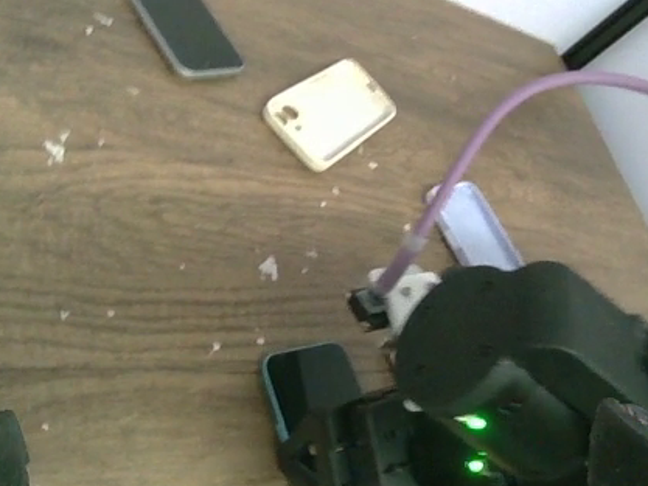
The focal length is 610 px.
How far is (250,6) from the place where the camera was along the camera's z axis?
57.9cm

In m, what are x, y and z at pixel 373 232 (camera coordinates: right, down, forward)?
(0.042, -0.010, 0.519)

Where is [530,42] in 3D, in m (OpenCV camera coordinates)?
(0.316, -0.308, 0.931)

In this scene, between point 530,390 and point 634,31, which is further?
point 634,31

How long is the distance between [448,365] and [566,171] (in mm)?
645

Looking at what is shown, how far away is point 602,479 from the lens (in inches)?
3.67

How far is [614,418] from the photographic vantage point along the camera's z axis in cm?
9.0

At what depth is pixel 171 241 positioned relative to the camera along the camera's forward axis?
15.85 inches

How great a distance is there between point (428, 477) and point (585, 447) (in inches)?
3.87

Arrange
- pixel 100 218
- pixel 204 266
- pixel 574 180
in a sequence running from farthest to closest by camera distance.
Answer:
pixel 574 180, pixel 204 266, pixel 100 218

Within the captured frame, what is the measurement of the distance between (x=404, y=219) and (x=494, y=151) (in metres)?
0.214

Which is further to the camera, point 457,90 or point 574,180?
point 574,180

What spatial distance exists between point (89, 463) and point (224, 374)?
9.5 cm

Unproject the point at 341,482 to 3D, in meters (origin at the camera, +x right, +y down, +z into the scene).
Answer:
(0.008, 0.115, 0.296)

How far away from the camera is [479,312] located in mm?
210

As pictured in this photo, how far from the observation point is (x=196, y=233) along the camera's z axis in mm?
417

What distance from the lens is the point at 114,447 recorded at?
32.2 cm

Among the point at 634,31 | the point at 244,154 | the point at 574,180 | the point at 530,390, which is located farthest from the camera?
the point at 634,31

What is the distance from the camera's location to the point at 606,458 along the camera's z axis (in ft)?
0.302

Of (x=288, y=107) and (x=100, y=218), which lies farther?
(x=288, y=107)

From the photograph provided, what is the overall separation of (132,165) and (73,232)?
0.071 m

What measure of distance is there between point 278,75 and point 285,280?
0.212 meters

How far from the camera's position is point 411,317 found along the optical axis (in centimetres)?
23.5
